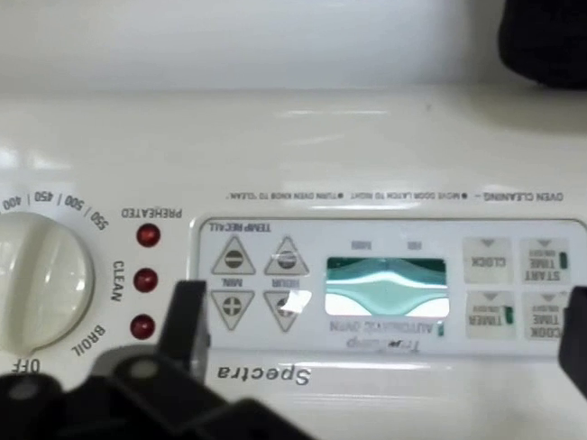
what is distance between the surface at (215, 344) and the surface at (252, 212)
(in cm) Roughly is fine. Don't use digits.
Answer: Five centimetres.
Any white backguard in view?
Answer: Yes.
Give the pixel coordinates of the stove button display.
Answer: (397, 288)
